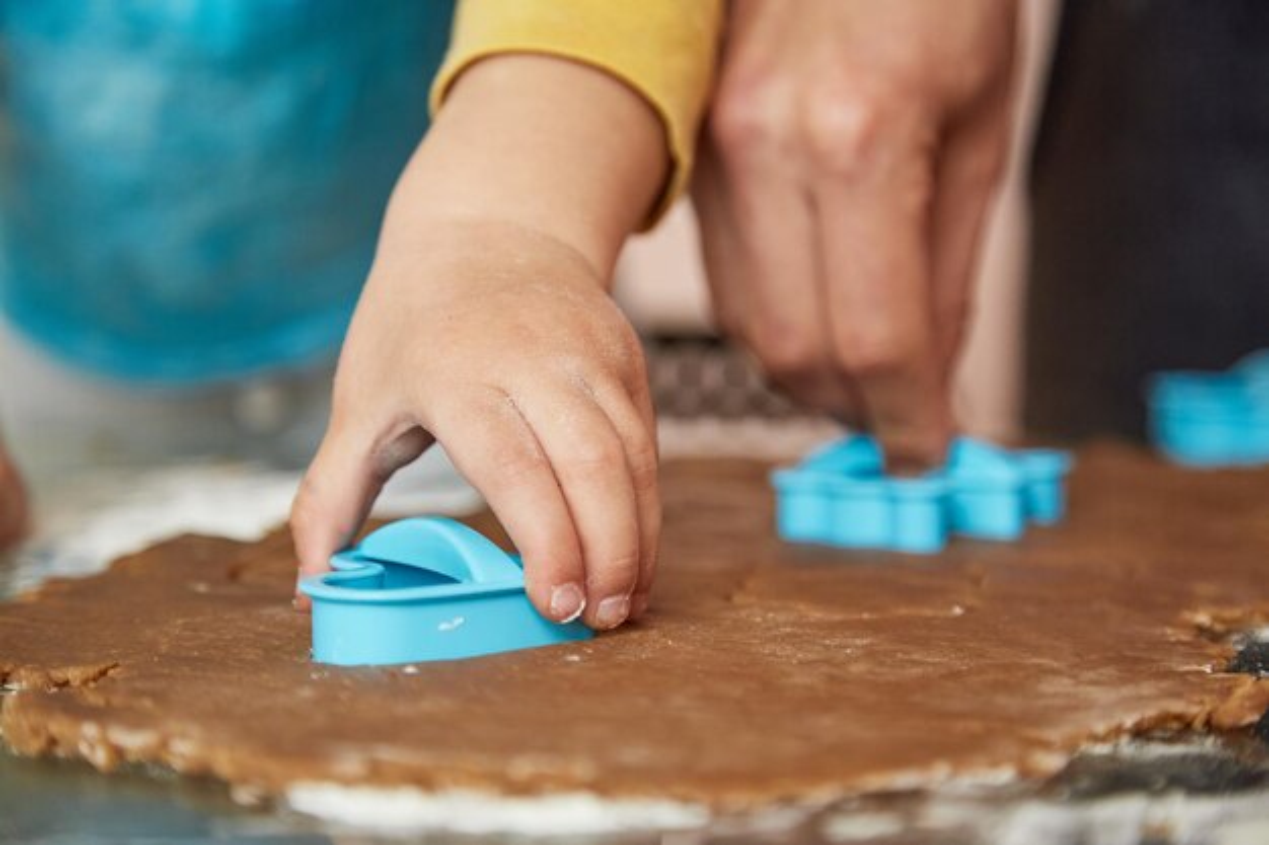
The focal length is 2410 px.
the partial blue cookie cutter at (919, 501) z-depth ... 58.2 cm.
